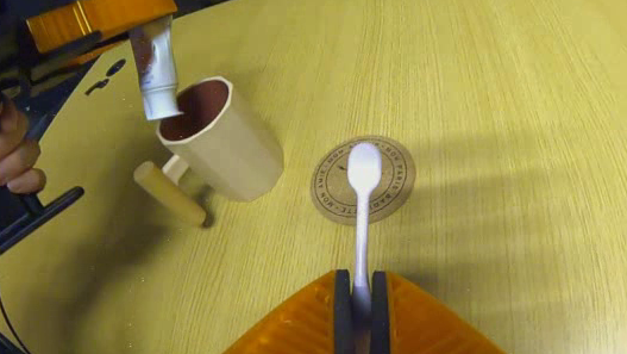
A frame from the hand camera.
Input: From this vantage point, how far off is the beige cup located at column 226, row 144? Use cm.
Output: The beige cup located at column 226, row 144 sits about 29.9cm away.
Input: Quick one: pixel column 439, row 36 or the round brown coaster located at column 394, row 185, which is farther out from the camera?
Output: Pixel column 439, row 36 is deeper.
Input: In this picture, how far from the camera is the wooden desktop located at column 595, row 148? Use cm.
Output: Depth: 23.4cm.
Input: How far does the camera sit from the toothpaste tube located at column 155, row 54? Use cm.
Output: Close to 26.3cm.
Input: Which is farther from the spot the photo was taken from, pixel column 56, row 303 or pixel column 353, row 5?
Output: My answer is pixel column 353, row 5.
